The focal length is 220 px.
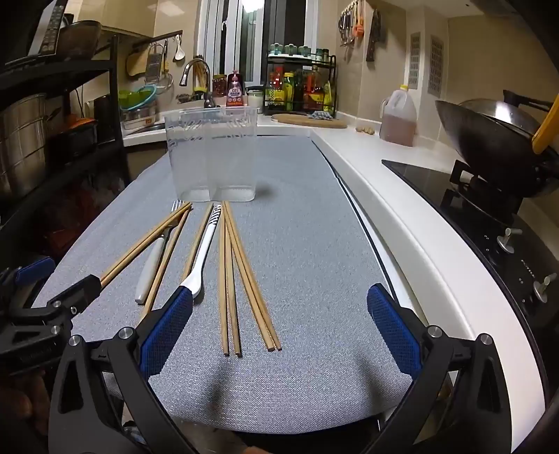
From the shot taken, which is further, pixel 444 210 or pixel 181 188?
pixel 181 188

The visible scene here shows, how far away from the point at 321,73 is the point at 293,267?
1.255 m

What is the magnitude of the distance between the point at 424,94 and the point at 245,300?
0.975 metres

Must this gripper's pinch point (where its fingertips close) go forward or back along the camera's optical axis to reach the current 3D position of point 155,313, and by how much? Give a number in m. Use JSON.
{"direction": "back", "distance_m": 0.052}

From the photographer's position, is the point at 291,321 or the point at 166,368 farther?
the point at 291,321

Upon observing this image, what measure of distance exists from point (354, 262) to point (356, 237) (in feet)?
0.166

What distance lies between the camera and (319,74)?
1002mm

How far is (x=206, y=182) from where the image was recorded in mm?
340

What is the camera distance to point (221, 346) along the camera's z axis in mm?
156

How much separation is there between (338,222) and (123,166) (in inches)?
37.08

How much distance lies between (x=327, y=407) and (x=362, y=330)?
8.0cm

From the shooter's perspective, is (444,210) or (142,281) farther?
(444,210)

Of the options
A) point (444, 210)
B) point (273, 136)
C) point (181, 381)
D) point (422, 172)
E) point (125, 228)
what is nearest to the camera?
point (181, 381)

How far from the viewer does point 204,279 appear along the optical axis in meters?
0.215

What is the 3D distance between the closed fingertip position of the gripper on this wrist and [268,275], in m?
0.099

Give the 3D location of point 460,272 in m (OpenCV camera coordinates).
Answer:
(0.182, 0.044, 0.155)

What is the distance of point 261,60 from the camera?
3.524ft

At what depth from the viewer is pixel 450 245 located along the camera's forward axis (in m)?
0.190

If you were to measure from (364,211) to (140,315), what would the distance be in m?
0.341

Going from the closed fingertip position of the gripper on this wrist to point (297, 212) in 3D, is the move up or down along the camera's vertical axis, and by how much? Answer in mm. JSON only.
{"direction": "up", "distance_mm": 62}

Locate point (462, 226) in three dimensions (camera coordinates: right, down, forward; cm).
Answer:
(25.5, -0.3, 21.7)

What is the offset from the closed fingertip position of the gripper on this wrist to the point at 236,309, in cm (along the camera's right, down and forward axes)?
(-4.1, 3.8, 5.6)

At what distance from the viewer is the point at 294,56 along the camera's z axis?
0.893 metres

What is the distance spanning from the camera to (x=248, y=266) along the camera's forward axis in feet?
0.759

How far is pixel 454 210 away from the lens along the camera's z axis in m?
0.257

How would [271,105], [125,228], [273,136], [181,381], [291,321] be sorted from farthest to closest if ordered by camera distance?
[271,105] > [273,136] > [125,228] > [291,321] > [181,381]

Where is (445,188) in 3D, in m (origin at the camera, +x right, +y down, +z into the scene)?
(0.335, -0.080, 0.330)
